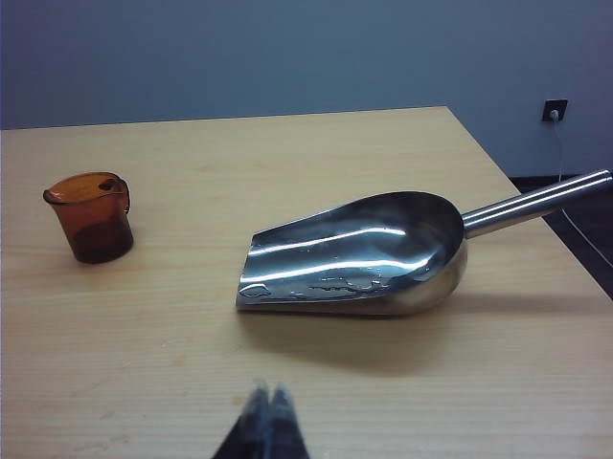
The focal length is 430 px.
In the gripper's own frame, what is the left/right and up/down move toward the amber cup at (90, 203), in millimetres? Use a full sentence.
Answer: To line the gripper up with the amber cup at (90, 203) in its own frame, it should move 172 millimetres to the left and 83 millimetres down.
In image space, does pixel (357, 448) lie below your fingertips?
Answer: Yes.
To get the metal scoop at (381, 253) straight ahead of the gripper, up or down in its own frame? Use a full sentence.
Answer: In the end effector's frame, the vertical direction toward the metal scoop at (381, 253) is down.
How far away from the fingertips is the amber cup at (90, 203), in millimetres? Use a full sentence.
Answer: The distance separating the amber cup at (90, 203) from the fingertips is 308 millimetres.
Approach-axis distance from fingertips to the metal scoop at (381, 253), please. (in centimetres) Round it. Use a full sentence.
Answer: Along the tool axis, the metal scoop at (381, 253) sits beyond the tool tip by 21 centimetres.
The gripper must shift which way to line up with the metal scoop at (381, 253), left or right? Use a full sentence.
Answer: To reach the metal scoop at (381, 253), the hand has to go right.
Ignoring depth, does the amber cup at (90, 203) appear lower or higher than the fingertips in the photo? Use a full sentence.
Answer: In the photo, the amber cup at (90, 203) appears higher than the fingertips.
